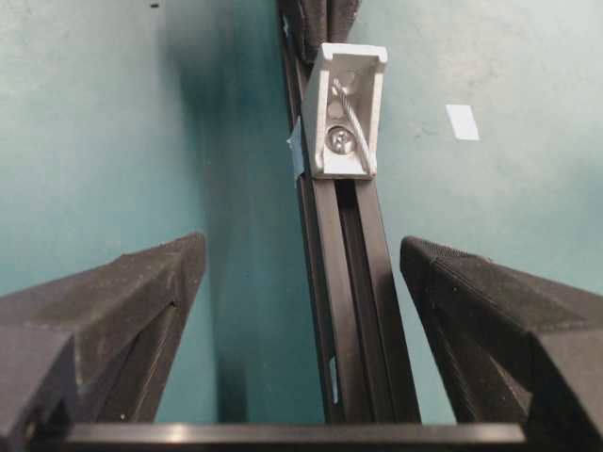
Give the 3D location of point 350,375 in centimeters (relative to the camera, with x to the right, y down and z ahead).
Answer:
(1.4, 3.8, 14.8)

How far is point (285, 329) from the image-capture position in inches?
7.43

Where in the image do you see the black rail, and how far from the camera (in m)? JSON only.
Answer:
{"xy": [352, 310], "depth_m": 0.157}

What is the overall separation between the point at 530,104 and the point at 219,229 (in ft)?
0.491

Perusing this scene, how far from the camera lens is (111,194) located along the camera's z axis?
199mm

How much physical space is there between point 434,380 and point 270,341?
0.054 m

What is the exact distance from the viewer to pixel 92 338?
0.099 m

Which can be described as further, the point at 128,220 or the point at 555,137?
the point at 555,137

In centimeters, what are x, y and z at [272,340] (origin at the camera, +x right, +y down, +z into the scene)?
(-0.6, 3.7, 18.6)

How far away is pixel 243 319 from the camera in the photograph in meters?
0.188

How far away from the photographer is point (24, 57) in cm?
21.9

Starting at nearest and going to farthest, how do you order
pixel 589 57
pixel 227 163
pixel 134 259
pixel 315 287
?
pixel 134 259
pixel 315 287
pixel 227 163
pixel 589 57

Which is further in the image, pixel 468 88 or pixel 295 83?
pixel 468 88

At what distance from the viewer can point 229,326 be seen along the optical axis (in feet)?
0.609

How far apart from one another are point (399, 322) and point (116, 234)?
0.095 m

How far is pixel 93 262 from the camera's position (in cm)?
18.7

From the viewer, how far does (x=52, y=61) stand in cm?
22.1

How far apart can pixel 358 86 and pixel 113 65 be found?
10.1 centimetres
